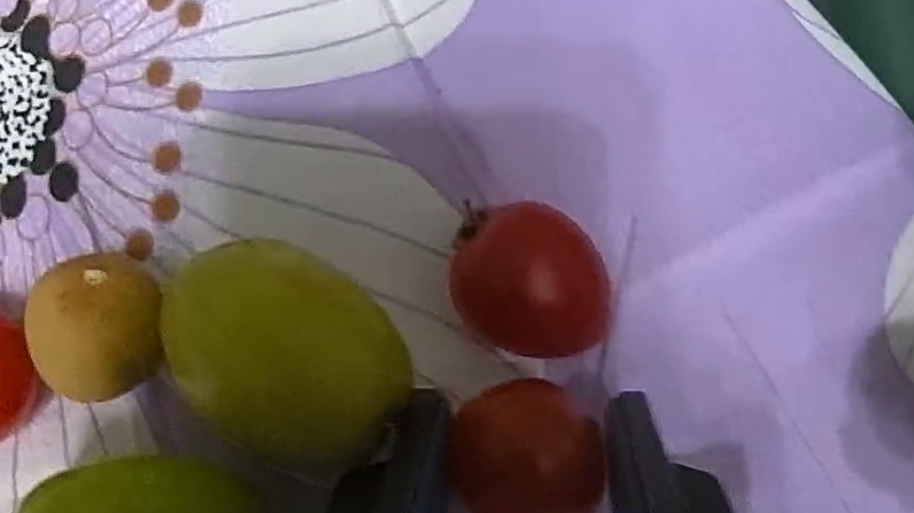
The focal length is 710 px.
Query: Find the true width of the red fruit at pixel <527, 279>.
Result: around 0.028 metres
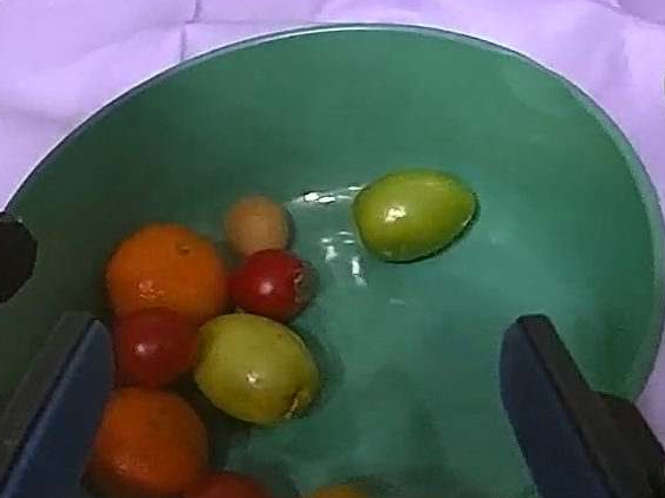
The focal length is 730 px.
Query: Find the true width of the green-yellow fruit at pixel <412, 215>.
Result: around 0.045 metres
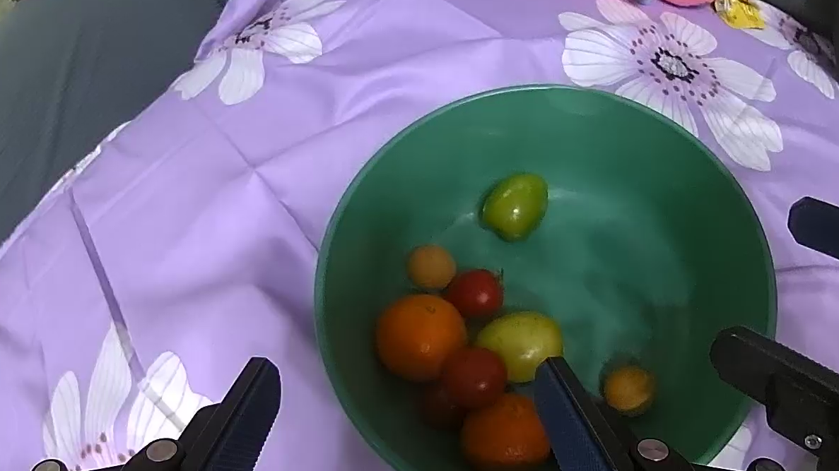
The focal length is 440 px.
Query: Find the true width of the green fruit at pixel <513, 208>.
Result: around 0.034 metres
